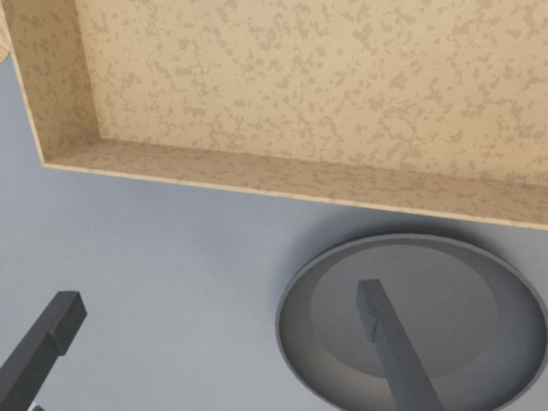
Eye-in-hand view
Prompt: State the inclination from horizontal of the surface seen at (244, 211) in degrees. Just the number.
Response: 0

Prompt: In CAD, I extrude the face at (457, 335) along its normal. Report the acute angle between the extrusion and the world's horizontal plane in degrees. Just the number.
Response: 90

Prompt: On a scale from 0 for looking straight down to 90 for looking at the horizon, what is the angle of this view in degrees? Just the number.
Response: 29

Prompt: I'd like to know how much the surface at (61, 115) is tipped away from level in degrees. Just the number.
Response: 90

